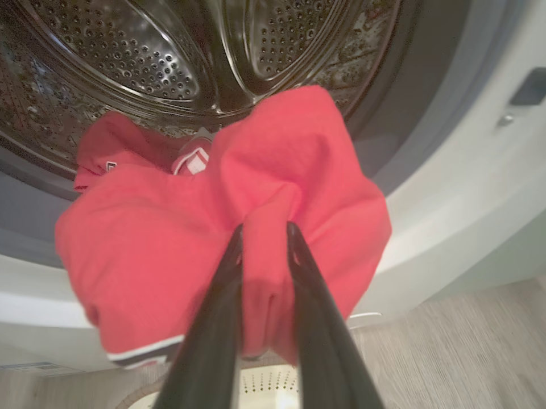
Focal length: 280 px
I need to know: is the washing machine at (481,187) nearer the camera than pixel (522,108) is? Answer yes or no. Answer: no
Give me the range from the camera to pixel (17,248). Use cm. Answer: 20.3
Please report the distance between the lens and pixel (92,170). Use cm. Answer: 25.4
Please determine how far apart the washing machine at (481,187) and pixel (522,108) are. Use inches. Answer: 2.5
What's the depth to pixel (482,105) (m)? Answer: 0.170
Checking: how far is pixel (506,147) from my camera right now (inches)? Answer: 7.5
